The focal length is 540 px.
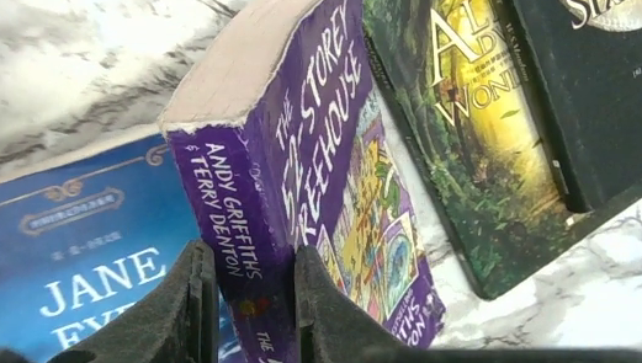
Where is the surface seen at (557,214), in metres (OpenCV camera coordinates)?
(0.138, 0.020, 0.325)

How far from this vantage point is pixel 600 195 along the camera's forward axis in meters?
0.309

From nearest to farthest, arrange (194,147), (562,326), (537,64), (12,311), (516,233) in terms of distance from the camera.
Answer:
(194,147)
(12,311)
(537,64)
(516,233)
(562,326)

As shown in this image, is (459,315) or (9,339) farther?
(459,315)

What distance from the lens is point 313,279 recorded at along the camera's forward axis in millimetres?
111

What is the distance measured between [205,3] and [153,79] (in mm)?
43

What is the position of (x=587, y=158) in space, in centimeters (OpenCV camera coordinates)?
(14.3, -1.3, 30.1)

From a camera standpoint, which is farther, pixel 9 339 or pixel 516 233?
pixel 516 233

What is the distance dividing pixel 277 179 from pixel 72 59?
15.3cm

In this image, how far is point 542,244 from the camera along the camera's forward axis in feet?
1.064

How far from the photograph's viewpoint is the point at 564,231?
1.079 feet

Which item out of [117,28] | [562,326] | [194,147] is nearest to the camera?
[194,147]

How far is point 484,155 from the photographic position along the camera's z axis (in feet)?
0.985

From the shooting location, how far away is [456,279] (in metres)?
0.325

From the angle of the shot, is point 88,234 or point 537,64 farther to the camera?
point 537,64

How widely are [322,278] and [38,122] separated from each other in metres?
0.177

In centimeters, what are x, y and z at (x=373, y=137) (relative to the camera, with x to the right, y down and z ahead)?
(2.1, -1.8, 21.8)

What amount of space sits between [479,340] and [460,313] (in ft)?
0.083

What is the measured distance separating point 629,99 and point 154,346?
1.002 feet

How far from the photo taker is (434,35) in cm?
27.7

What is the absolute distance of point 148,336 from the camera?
0.080 metres

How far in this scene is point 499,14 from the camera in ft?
0.925
